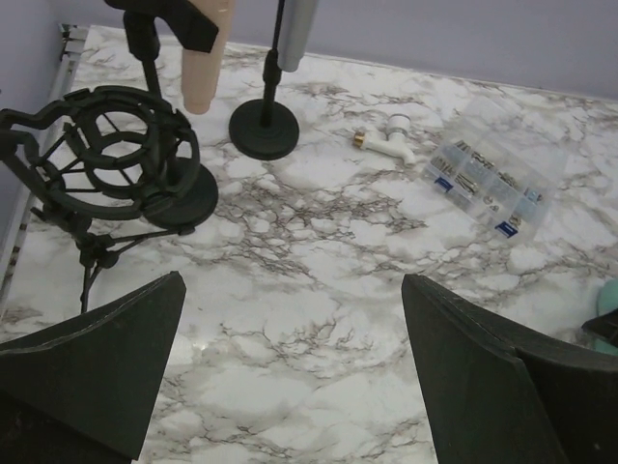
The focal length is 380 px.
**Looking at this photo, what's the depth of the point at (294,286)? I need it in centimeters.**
50.9 centimeters

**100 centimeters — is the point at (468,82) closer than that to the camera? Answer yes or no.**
yes

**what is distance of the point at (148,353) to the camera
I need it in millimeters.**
114 millimeters

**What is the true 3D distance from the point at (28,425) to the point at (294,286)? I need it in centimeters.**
44.5 centimeters

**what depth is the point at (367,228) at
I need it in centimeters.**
56.6 centimeters

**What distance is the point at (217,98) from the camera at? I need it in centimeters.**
60.6 centimeters

